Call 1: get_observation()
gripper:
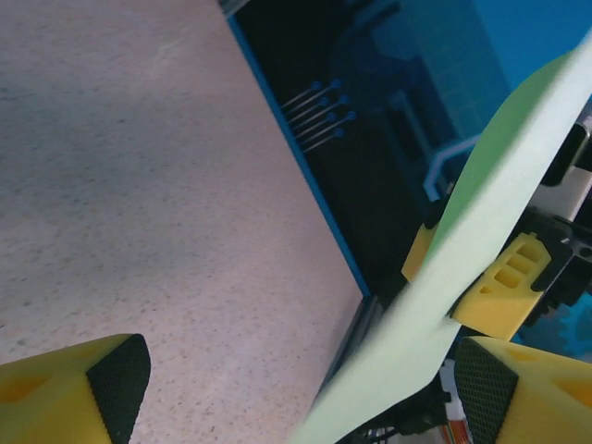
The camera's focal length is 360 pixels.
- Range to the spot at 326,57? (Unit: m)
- About 0.751 m from the camera.
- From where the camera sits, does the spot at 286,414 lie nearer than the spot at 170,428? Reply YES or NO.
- NO
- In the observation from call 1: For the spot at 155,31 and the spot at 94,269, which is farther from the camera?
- I think the spot at 155,31.
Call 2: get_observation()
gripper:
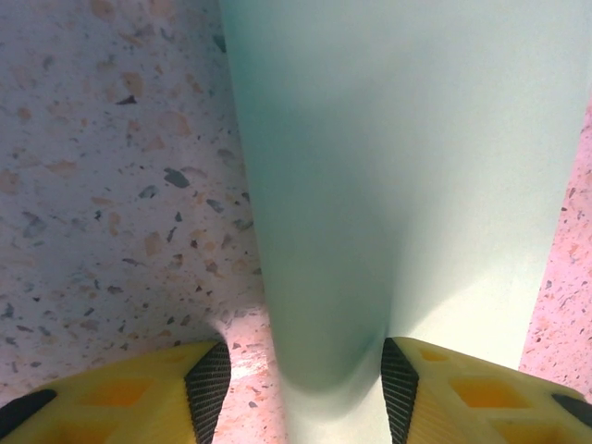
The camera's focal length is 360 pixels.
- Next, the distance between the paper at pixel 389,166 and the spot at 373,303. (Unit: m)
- Estimated: 0.037 m.
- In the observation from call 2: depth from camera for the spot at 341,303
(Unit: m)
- Depth: 0.093 m.
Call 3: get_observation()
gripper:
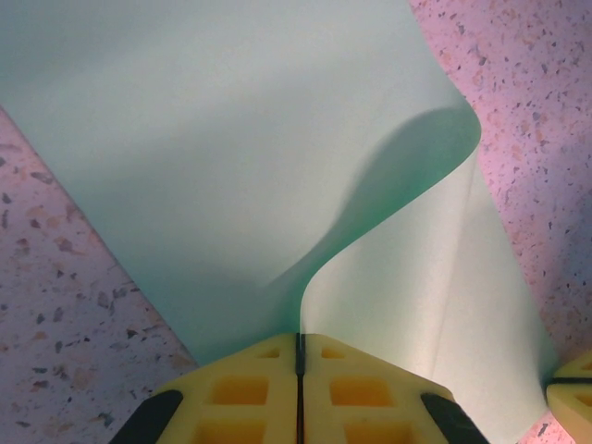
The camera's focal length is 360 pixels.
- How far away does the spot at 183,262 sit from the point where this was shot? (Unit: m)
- Its depth is about 0.084 m.
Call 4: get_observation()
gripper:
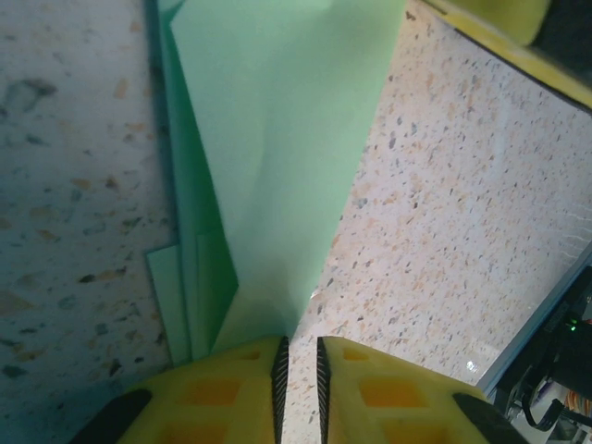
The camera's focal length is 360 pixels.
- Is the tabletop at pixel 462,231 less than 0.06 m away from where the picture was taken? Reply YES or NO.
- NO
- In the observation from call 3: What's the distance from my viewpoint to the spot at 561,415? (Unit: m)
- 0.123 m, roughly.
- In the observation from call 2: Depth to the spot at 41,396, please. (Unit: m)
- 0.062 m.
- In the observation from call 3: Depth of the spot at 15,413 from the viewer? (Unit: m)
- 0.075 m.
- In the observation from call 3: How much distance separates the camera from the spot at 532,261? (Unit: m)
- Estimated at 0.122 m.
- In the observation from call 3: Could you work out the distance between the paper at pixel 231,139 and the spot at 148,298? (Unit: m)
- Roughly 0.042 m.
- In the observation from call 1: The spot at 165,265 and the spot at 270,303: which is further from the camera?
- Farther: the spot at 270,303
